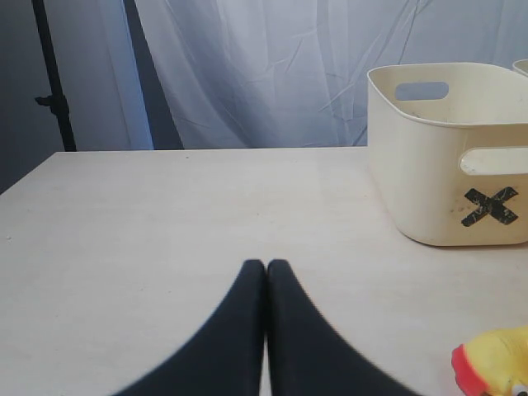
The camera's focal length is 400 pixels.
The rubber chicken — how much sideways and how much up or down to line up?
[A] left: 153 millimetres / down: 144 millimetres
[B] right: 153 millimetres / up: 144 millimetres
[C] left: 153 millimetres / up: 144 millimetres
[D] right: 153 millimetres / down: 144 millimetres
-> D
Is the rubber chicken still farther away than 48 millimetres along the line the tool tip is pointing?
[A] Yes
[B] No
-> A
